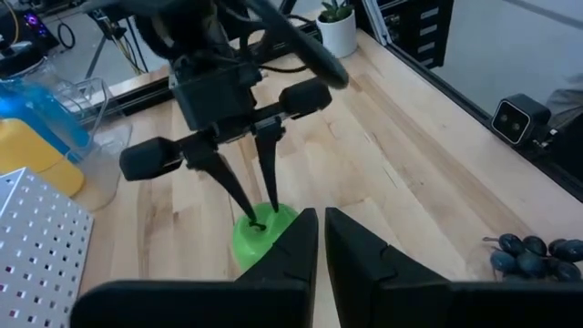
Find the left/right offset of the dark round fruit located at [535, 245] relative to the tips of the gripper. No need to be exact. Estimate: 21 centimeters to the right.
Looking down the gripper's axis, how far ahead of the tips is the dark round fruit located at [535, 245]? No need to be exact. Looks like 13 centimeters.
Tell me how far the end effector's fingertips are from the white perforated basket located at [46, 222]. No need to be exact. The fingertips are 41 centimeters from the white perforated basket located at [46, 222].
